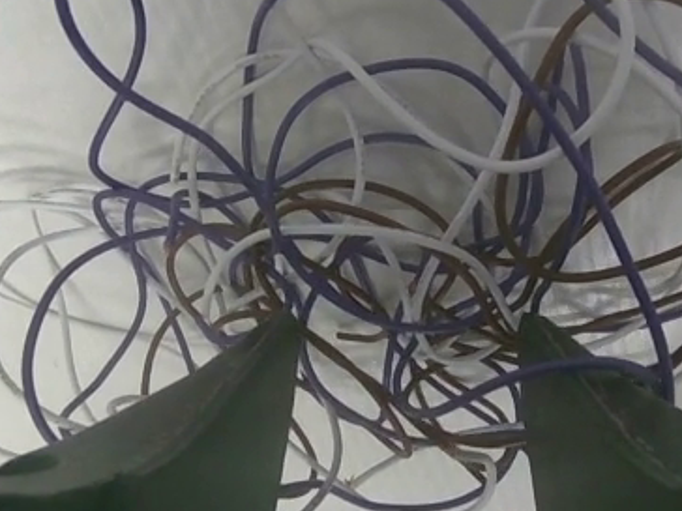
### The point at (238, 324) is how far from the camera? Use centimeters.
20.0

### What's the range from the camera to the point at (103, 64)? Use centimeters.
16.6

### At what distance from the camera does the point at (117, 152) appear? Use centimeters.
18.5

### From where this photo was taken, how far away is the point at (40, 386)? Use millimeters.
245

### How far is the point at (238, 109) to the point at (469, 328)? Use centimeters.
7.4

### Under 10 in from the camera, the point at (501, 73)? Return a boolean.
true

